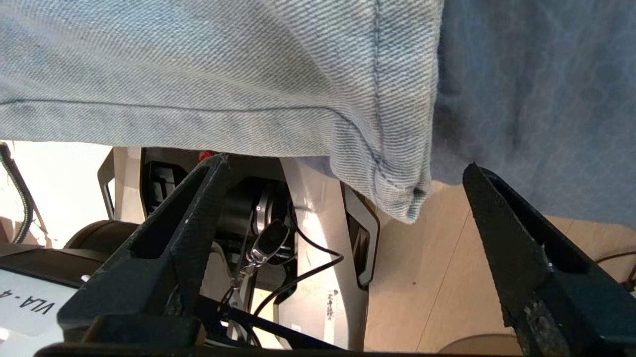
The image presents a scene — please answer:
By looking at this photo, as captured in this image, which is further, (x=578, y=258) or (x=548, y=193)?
(x=548, y=193)

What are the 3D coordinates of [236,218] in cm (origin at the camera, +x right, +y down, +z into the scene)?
(-15.5, 7.4, 59.3)

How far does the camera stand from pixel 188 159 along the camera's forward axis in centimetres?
57.6

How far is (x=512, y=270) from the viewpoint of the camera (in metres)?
0.089

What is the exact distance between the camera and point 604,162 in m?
0.119

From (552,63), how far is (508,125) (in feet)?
0.083

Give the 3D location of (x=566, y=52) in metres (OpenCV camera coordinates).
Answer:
(0.075, -0.039, 0.096)

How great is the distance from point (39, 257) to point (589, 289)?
1.568 feet

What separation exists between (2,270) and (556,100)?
482mm

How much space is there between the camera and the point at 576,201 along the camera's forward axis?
0.139 meters

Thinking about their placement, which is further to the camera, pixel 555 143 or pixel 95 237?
pixel 95 237

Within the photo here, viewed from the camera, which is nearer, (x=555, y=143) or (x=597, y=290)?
(x=597, y=290)

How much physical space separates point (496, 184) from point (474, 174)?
0.039ft

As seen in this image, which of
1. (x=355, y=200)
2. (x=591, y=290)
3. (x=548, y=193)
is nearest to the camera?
(x=591, y=290)

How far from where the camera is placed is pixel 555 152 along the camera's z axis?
0.123m

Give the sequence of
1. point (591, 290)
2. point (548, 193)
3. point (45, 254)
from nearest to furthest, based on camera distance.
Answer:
point (591, 290)
point (548, 193)
point (45, 254)

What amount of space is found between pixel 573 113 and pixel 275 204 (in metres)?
0.494

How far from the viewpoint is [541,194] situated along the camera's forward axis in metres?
0.142

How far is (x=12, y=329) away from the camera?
27.0 cm

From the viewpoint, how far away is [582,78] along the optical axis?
0.101m

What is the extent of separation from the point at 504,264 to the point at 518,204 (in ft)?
0.059

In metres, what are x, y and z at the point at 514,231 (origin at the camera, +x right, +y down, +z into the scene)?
(0.054, 0.015, 0.088)

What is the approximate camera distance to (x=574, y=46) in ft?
0.311
